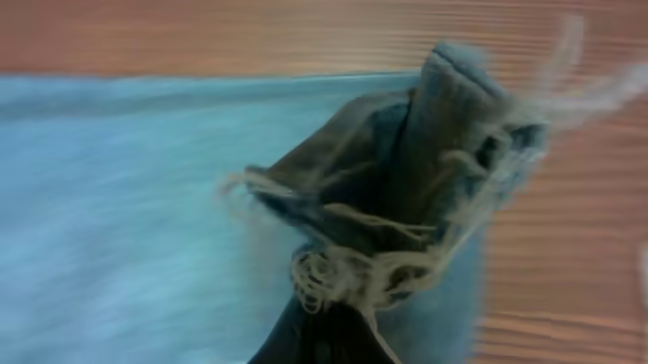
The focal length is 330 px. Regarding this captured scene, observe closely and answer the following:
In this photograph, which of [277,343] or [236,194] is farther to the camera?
[236,194]

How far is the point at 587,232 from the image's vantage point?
205 mm

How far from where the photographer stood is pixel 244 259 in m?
0.204

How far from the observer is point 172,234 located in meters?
0.211

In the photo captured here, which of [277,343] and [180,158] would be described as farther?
[180,158]

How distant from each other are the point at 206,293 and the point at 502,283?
0.188 m

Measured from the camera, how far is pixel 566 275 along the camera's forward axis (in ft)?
0.683

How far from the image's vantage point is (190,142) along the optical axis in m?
0.212

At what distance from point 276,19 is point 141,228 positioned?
15.9 cm

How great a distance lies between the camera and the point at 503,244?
20.7 centimetres

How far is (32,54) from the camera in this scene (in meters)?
0.212

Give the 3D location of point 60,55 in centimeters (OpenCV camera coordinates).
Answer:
(-16.9, -8.2, 21.1)

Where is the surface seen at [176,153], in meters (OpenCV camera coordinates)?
(-0.093, -0.018, 0.211)

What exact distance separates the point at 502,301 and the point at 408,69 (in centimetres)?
16.0

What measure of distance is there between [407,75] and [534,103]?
8.0 centimetres

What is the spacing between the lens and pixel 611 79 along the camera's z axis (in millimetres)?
197

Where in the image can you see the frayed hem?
(405, 233)
